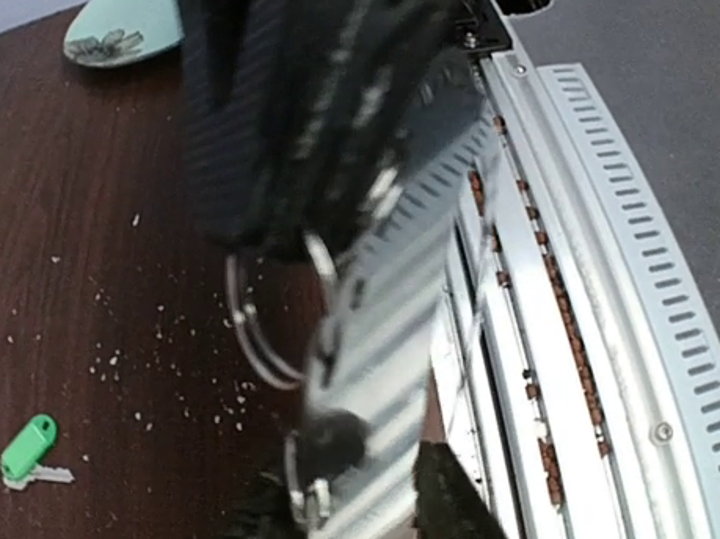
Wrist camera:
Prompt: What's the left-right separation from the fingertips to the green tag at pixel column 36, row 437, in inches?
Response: left 7.6

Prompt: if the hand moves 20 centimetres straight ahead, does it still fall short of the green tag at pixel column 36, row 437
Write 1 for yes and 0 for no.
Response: 0

